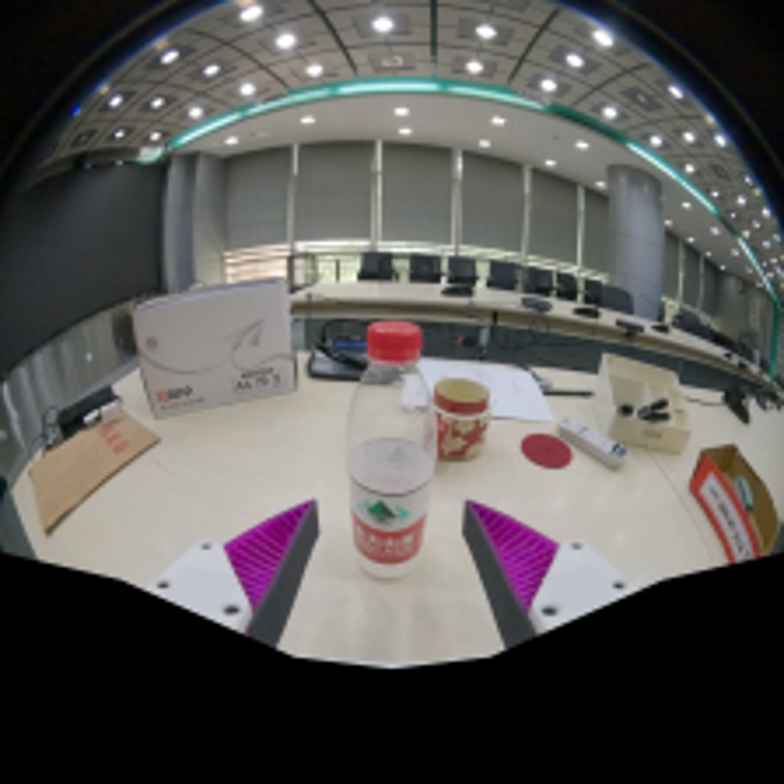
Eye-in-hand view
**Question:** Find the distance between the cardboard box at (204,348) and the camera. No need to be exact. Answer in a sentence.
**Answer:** The z-distance from the camera to the cardboard box at (204,348) is 467 mm.

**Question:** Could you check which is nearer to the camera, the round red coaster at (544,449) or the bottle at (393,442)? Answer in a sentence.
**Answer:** Of the round red coaster at (544,449) and the bottle at (393,442), the camera is closer to the bottle.

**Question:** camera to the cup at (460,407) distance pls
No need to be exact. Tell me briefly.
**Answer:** The cup at (460,407) sits 385 mm from the camera.

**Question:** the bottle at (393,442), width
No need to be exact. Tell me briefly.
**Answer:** The breadth of the bottle at (393,442) is about 57 mm.

